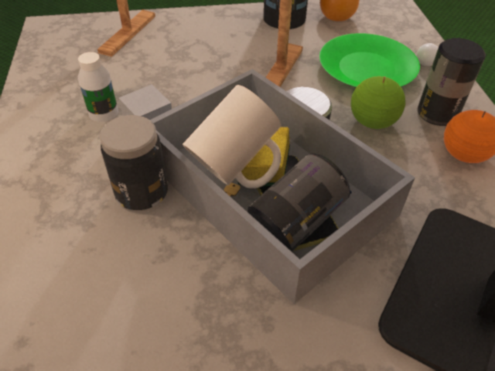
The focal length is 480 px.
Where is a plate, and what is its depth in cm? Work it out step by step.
Location: (368, 59)
Edge pixels: (320, 59), (418, 59)
Apparent size = 418 - 320 = 98 px
Real size ≈ 17.4 cm
Distance = focal length · real size / apparent size = 480 · 17.4 / 98 = 85.2 cm
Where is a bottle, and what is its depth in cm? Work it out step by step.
Location: (97, 88)
Edge pixels: (81, 91), (111, 82)
Apparent size = √((111 - 81)² + (91 - 82)²) = 31 px
Real size ≈ 4.6 cm
Distance = focal length · real size / apparent size = 480 · 4.6 / 31 = 71.2 cm
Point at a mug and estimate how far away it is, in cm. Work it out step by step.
Location: (236, 137)
Edge pixels: (211, 113), (275, 172)
Apparent size = √((275 - 211)² + (172 - 113)²) = 87 px
Real size ≈ 11.0 cm
Distance = focal length · real size / apparent size = 480 · 11.0 / 87 = 60.7 cm
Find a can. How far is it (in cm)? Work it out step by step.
Location: (450, 80)
Edge pixels: (434, 125), (466, 39)
Apparent size = √((466 - 434)² + (125 - 39)²) = 92 px
Real size ≈ 13.3 cm
Distance = focal length · real size / apparent size = 480 · 13.3 / 92 = 69.4 cm
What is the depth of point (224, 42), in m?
0.920
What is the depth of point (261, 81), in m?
0.718
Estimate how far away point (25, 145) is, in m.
0.723
